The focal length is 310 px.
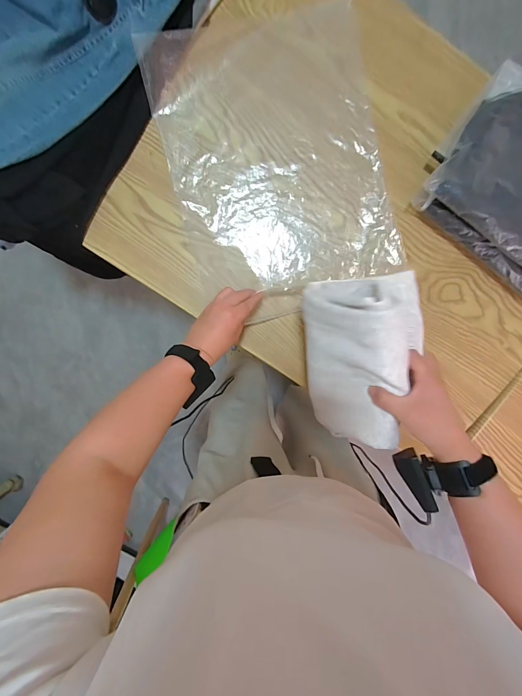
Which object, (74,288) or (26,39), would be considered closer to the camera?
(26,39)

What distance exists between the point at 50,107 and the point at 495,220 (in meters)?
0.687

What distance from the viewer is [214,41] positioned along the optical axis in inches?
19.56

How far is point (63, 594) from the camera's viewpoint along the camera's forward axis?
18.6 centimetres

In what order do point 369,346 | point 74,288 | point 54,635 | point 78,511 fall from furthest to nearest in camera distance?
point 74,288
point 369,346
point 78,511
point 54,635

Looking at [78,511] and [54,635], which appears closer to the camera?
[54,635]

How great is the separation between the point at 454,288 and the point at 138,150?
23.13 inches

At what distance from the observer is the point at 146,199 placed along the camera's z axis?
52.9 cm

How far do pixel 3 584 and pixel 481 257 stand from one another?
2.244 ft

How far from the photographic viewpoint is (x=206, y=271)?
530 mm

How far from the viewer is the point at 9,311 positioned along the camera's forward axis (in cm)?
133.1

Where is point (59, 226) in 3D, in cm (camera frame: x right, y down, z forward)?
(-35.0, -21.1, 54.7)

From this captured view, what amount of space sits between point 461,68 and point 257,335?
0.545m

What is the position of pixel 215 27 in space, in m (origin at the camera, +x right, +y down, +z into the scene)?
(-0.072, -0.503, 0.496)

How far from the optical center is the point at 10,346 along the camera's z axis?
1306 millimetres

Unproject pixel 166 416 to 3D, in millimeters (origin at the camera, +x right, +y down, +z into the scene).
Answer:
(-114, 83, 374)

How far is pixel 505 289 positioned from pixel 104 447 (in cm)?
66.9

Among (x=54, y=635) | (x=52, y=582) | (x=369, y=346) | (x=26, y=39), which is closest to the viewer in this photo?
(x=54, y=635)

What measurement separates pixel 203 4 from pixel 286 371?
57.7cm

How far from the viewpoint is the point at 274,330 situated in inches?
22.11

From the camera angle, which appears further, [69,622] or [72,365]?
[72,365]

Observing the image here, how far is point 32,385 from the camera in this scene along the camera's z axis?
130.8 centimetres

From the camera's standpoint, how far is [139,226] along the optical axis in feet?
1.746
